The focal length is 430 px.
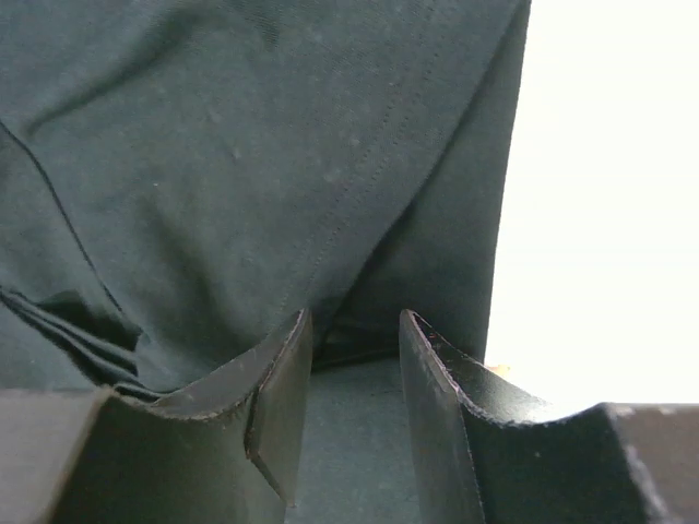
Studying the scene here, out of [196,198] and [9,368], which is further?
[9,368]

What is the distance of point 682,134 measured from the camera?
0.114 m

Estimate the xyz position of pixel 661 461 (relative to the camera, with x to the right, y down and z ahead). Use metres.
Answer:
(0.022, 0.014, 0.031)

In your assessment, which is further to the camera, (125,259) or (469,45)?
(125,259)

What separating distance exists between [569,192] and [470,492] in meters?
0.097

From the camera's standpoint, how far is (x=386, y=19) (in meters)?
0.112

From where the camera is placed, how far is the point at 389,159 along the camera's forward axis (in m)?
0.125

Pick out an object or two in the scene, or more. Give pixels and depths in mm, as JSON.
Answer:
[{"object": "black cloth", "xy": [240, 142], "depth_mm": 137}]

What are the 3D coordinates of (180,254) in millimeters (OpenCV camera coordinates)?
(-63, -5, 151)

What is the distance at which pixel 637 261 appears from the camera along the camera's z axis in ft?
0.421

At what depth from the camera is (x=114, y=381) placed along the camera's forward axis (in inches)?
6.92

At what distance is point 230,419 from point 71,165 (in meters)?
0.138

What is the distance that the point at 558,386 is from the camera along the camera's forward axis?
0.150 m

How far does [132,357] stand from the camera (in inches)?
6.47

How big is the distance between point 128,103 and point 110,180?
28 millimetres

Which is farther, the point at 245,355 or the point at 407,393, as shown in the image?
the point at 407,393

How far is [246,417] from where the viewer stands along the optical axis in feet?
0.220

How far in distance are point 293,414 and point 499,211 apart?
8.4cm
